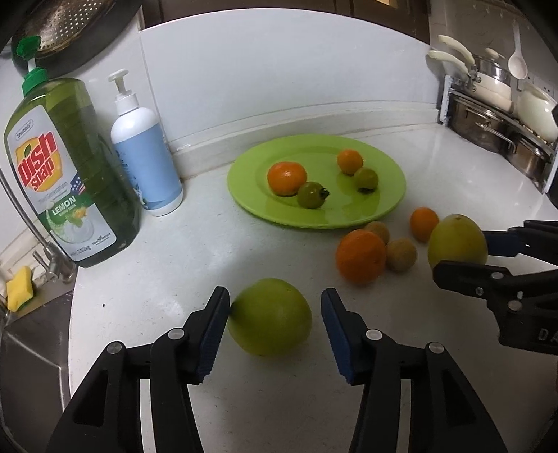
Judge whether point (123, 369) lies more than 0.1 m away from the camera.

No.

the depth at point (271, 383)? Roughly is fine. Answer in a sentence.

Its depth is about 0.12 m.

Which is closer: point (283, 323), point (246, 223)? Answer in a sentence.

The closer one is point (283, 323).

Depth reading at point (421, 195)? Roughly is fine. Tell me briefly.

0.24 m or so.

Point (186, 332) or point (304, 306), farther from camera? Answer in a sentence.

Point (304, 306) is the more distant one.

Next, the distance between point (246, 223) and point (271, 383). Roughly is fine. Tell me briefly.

Just about 0.16 m.

